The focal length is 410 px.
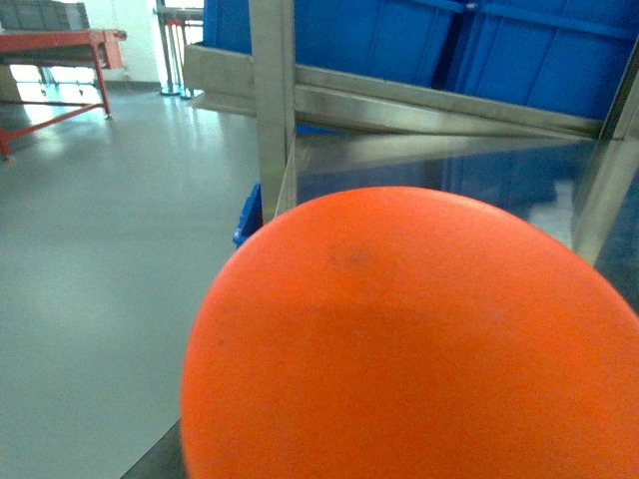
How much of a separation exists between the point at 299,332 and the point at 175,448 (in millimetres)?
38

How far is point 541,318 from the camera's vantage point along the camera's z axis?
0.064 m

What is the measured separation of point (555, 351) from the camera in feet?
0.199

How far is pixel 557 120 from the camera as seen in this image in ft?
2.418

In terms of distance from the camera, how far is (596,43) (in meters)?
0.702

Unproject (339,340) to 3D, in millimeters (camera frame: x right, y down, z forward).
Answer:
(2, 15, 63)

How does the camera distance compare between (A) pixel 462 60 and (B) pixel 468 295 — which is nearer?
(B) pixel 468 295

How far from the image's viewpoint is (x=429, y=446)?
5.4cm

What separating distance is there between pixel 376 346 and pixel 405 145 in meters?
0.617

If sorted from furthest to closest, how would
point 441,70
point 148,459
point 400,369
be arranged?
point 441,70 → point 148,459 → point 400,369

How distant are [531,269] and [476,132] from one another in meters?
0.710

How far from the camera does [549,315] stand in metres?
0.064

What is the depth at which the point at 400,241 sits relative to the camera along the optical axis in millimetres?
73

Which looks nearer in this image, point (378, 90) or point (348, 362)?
point (348, 362)

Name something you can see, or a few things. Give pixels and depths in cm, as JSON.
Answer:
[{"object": "orange disc", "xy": [418, 338], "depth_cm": 6.2}]

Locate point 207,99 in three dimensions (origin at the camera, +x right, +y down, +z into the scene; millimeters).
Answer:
(-213, -266, 717)

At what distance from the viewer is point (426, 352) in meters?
0.061

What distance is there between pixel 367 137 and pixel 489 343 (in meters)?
0.645
